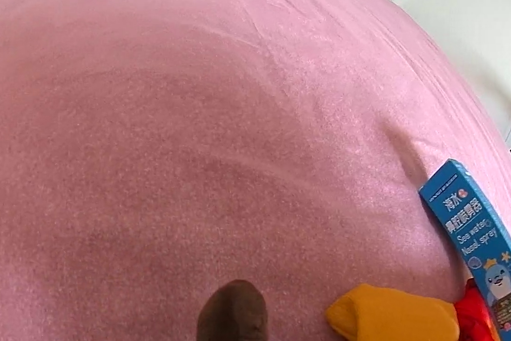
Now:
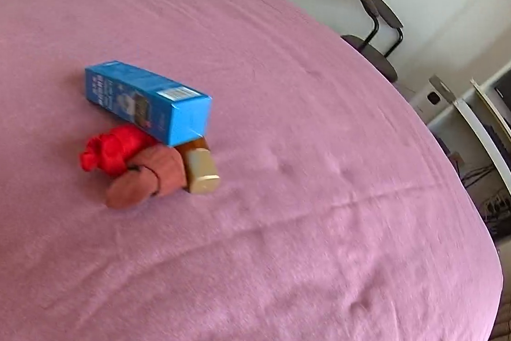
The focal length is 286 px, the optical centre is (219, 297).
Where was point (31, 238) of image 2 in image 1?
out of view
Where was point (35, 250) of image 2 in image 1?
out of view
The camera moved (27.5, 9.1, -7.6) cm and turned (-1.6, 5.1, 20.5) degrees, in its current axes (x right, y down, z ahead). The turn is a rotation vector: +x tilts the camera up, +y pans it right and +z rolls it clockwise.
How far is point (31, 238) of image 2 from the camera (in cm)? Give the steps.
In image 1: out of view, so can't triangulate
Depth by eye ~ 22.4 cm
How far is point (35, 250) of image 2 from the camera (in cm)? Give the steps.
In image 1: out of view, so can't triangulate
Depth by eye ~ 22.3 cm
